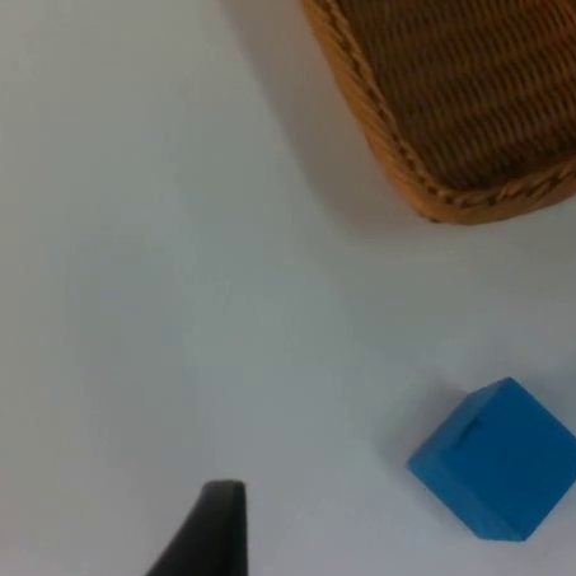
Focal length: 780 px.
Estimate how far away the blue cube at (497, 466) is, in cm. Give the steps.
Physical span ≈ 6.2 cm
Edge pixels: (454, 512), (549, 411)
Apparent span = √((549 − 454)² + (512 − 411)²) = 139 px
Depth = focal length × physical span ÷ apparent span = 780 × 6.2 ÷ 139 = 34.8 cm
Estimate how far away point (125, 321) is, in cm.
37.5
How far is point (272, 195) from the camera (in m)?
0.401
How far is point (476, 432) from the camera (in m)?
0.327
